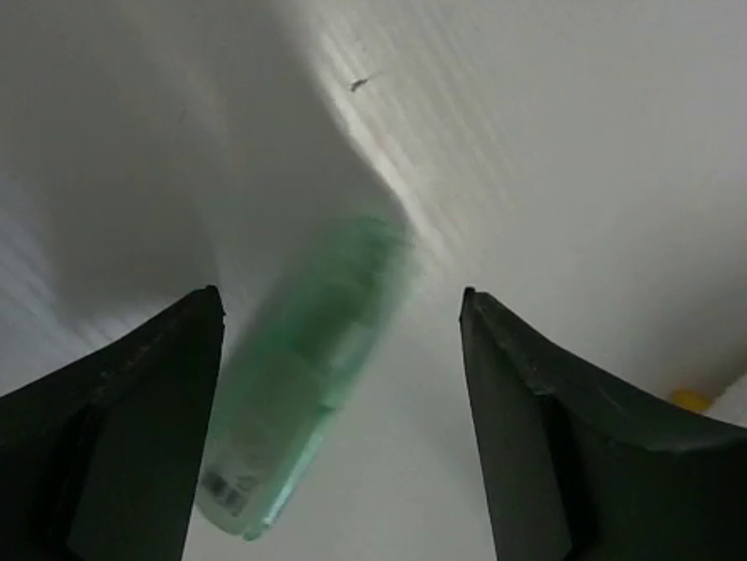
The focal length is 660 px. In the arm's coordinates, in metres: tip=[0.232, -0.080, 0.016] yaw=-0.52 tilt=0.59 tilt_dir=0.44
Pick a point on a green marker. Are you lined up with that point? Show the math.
Green marker: at (292, 372)
Where the gripper would land: (319, 276)
Error right in the image ≈ -0.011 m
Error up in the image ≈ -0.020 m
Image right, in the arm's axes = (cos(yaw), sin(yaw)) = (cos(-0.52), sin(-0.52)) = (0.868, -0.497)
Image up, in the arm's axes = (-sin(yaw), cos(yaw)) = (0.497, 0.868)
Move = error right × image right + error up × image up = -0.011 × (0.868, -0.497) + (-0.020) × (0.497, 0.868) = (-0.019, -0.012) m
Target = tip + move = (0.232, -0.080) + (-0.019, -0.012) = (0.213, -0.092) m
Distance to move = √((-0.019)² + (-0.012)²) = 0.022 m
Lined up (within 0.02 m)? 0.022 ≥ 0.02, so no
